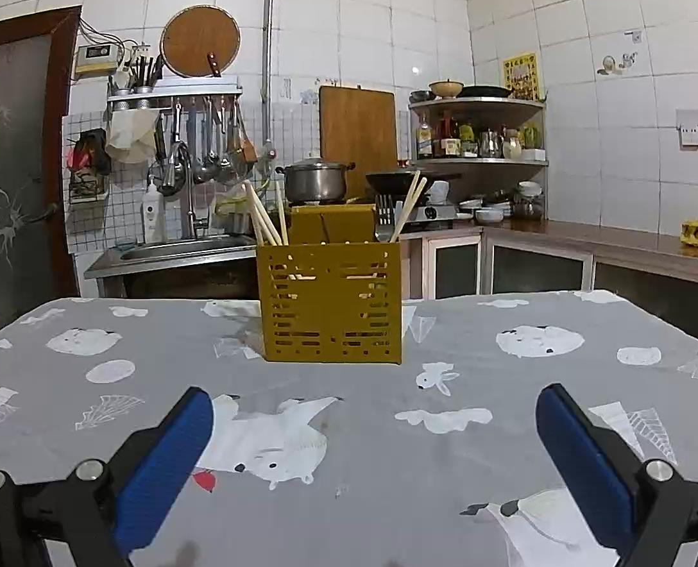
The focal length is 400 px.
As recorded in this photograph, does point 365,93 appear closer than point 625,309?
No

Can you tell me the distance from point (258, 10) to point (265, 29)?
0.114 metres

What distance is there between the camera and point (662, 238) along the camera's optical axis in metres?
1.209

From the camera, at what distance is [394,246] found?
394mm

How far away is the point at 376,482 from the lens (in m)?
0.237

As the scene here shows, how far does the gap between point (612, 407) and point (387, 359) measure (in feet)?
0.781

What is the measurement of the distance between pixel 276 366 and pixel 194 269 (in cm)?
90.9

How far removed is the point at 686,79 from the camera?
1.046 metres

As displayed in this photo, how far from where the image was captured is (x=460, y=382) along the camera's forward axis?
362 millimetres

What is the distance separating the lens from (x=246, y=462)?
0.258 metres

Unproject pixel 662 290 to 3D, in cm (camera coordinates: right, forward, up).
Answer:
(100.6, 98.2, -3.1)

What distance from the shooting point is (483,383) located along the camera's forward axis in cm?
35.3

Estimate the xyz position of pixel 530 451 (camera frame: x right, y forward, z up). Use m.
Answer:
(0.129, 0.246, -0.123)

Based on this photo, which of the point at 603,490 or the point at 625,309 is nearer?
the point at 603,490

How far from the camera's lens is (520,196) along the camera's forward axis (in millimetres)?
1909

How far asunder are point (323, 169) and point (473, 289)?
2.724 ft

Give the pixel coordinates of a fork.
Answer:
(385, 218)

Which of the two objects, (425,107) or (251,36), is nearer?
(251,36)
